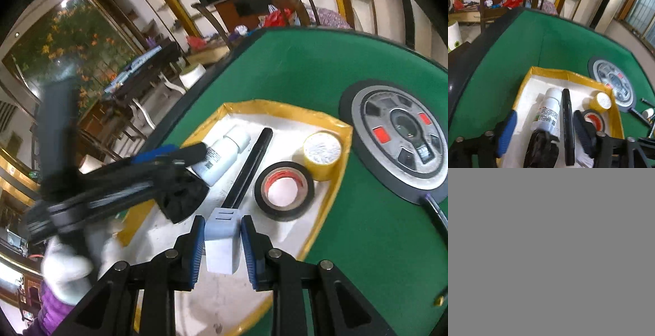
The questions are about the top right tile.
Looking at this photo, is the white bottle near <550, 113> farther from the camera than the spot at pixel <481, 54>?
No
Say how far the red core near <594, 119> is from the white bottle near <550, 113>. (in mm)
101
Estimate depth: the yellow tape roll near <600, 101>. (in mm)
210
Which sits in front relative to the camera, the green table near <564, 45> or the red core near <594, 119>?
red core
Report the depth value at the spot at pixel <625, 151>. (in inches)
2.3
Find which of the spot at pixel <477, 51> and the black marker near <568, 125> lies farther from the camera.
spot at pixel <477, 51>
